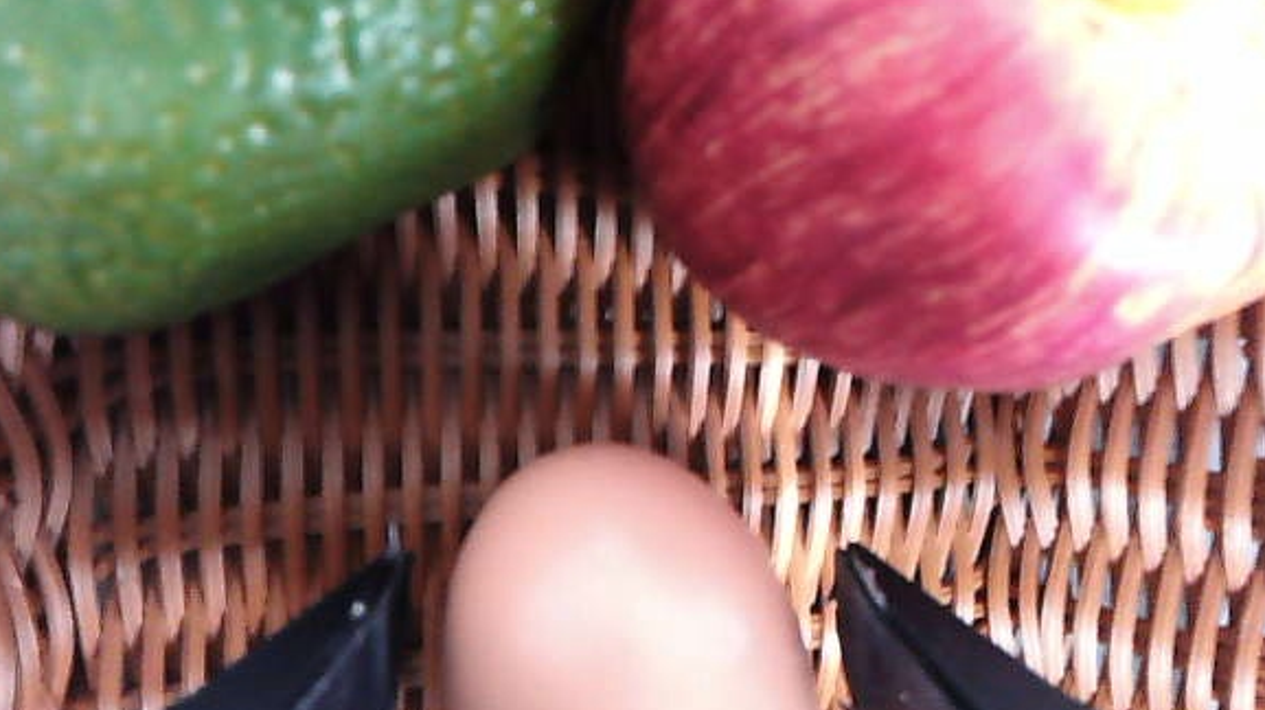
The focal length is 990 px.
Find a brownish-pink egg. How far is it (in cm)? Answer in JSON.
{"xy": [630, 669], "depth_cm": 10.2}
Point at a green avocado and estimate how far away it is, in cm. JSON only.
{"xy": [209, 31], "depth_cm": 7.5}
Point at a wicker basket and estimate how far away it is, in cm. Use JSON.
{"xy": [560, 318], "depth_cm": 13.7}
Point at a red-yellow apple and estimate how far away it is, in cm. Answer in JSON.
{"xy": [932, 97], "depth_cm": 7.0}
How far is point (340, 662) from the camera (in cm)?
9.7
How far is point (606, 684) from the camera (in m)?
0.102
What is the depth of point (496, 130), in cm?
9.6
